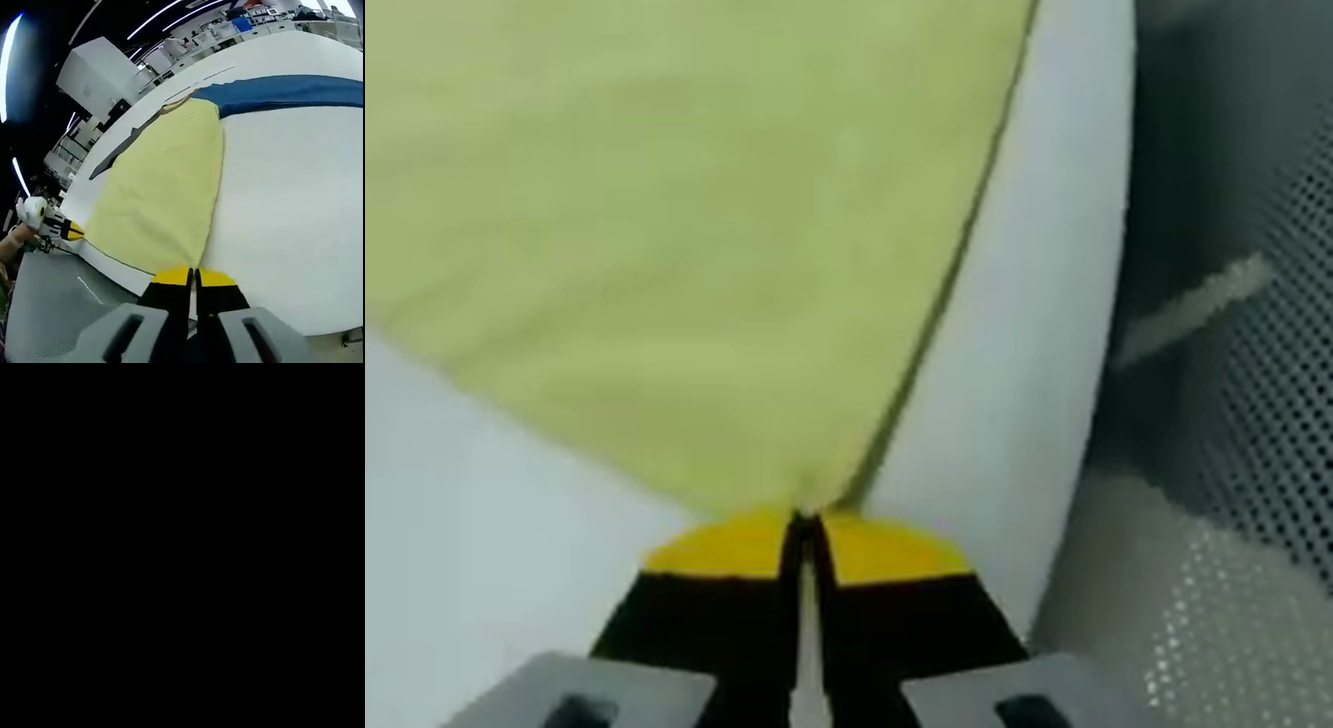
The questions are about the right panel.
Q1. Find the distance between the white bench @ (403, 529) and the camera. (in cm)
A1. 12

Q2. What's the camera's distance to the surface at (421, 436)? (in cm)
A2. 13

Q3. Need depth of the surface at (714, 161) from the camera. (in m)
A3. 0.14

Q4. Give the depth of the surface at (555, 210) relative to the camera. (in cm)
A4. 14

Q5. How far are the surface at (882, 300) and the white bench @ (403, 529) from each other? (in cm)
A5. 14

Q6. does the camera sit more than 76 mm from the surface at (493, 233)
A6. Yes

